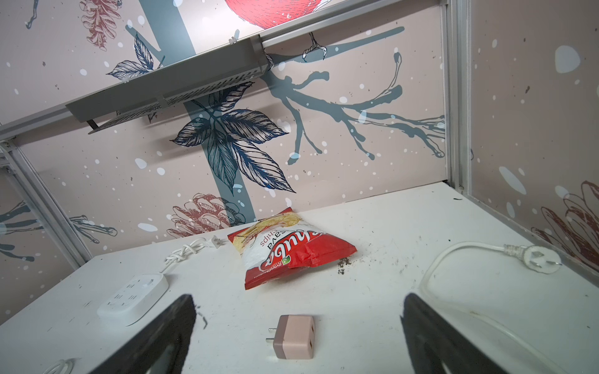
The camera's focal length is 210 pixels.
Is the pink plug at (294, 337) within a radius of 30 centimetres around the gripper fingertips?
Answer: yep
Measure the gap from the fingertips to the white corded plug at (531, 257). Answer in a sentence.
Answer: Distance from the claw tips to the white corded plug at (531, 257) is estimated at 35.7 centimetres.
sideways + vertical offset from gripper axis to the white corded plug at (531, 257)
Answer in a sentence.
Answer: To line the gripper up with the white corded plug at (531, 257) in its own frame, it should move 30.7 centimetres right and 11.7 centimetres down.
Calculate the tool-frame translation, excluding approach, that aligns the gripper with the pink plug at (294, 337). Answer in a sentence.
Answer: To center the pink plug at (294, 337) on the tool axis, the gripper moves 0.3 centimetres left and 18.6 centimetres down.
